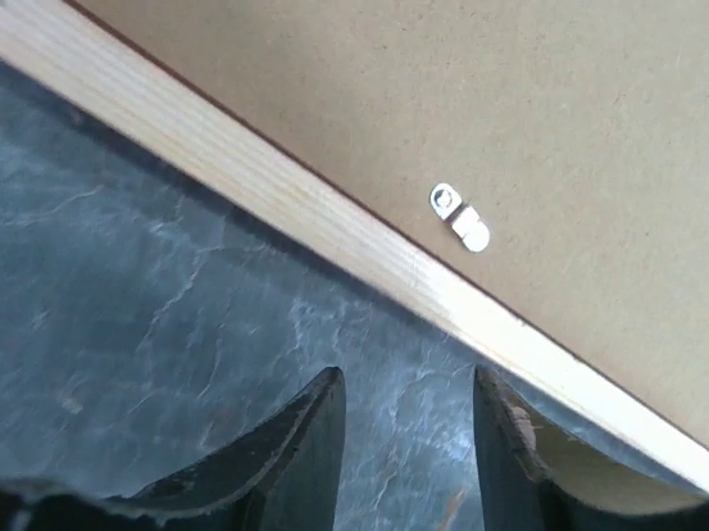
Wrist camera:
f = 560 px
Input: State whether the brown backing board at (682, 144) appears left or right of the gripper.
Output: right
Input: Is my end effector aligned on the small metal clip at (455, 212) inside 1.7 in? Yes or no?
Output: yes
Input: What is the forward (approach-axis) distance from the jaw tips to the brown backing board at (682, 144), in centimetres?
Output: 9 cm
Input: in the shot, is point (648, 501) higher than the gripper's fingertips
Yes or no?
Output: no
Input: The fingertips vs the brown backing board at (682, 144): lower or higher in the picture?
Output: lower
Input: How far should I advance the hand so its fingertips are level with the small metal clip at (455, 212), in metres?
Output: 0.05 m
